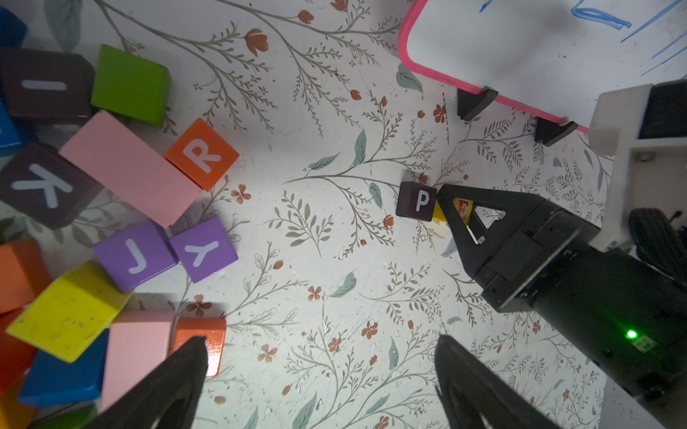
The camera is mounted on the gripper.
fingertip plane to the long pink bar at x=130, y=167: 0.065 m
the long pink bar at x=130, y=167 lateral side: left
